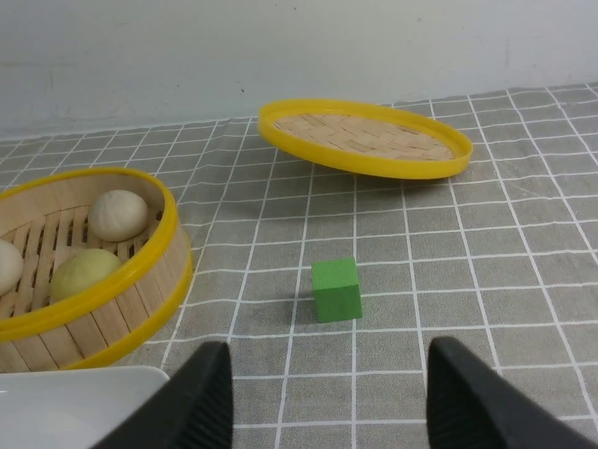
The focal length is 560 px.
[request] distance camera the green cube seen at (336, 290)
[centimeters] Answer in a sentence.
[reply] The green cube seen at (336, 290) has a depth from the camera of 41.4 cm.
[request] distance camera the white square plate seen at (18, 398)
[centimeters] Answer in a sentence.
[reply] The white square plate seen at (18, 398) has a depth from the camera of 39.7 cm.
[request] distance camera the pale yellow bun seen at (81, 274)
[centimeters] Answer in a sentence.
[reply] The pale yellow bun seen at (81, 274) has a depth from the camera of 42.2 cm.
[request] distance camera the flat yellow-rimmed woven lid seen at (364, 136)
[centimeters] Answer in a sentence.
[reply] The flat yellow-rimmed woven lid seen at (364, 136) has a depth from the camera of 63.6 cm.
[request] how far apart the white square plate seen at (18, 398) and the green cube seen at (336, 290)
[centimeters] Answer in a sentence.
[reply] The green cube seen at (336, 290) lies at a distance from the white square plate seen at (18, 398) of about 23.5 cm.
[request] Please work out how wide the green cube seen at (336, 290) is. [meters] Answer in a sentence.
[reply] The breadth of the green cube seen at (336, 290) is about 0.034 m.
